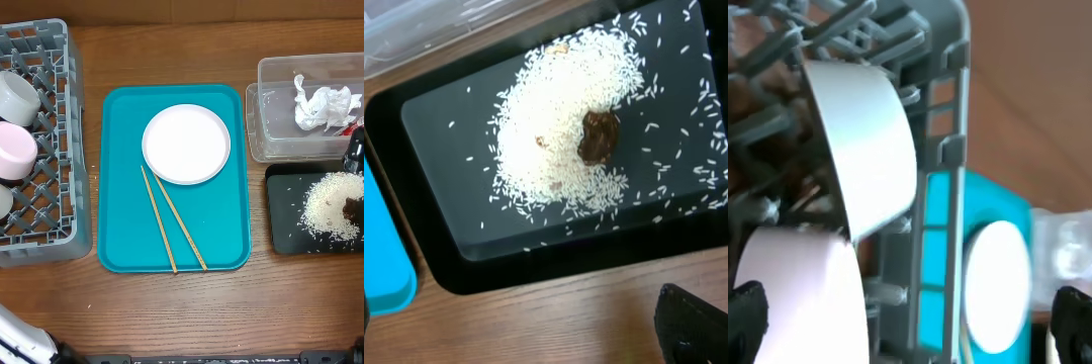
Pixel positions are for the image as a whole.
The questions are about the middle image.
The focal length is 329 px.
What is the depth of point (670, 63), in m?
0.24
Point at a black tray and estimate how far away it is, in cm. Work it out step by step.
Location: (593, 258)
Edges: (547, 20), (596, 269)
Size in pixels = √((596 − 547)² + (269 − 20)²) = 254 px
Actual size ≈ 20.4 cm
Depth = focal length × actual size / size in pixels = 329 × 20.4 / 254 = 26.4 cm
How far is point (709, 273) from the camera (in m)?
0.28
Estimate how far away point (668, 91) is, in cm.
24.3
